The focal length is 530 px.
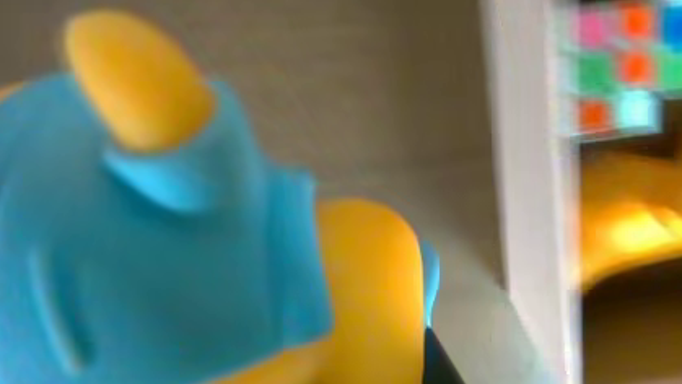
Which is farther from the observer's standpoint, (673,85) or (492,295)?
(492,295)

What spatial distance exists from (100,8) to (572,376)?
0.940ft

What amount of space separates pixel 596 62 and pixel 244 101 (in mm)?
178

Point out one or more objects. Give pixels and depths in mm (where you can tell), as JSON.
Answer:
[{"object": "container", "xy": [528, 166]}, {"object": "cube", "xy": [674, 44], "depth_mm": 203}]

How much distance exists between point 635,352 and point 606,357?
0.01 metres

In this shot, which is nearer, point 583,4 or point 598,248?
point 583,4

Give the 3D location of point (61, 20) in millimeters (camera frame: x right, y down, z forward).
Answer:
(-145, -89, 283)

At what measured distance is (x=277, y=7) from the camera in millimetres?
274

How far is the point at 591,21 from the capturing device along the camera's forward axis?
0.21 meters

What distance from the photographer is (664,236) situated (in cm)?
23.3

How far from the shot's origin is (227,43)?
0.28 m

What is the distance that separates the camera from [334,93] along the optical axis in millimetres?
286

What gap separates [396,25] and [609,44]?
0.358 feet

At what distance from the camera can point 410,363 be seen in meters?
0.07

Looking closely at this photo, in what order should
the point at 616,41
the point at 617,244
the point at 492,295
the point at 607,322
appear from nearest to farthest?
1. the point at 616,41
2. the point at 617,244
3. the point at 607,322
4. the point at 492,295

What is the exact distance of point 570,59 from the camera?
0.21m

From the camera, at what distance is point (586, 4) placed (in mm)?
207

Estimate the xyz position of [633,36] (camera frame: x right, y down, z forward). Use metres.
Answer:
(0.121, -0.064, 0.204)
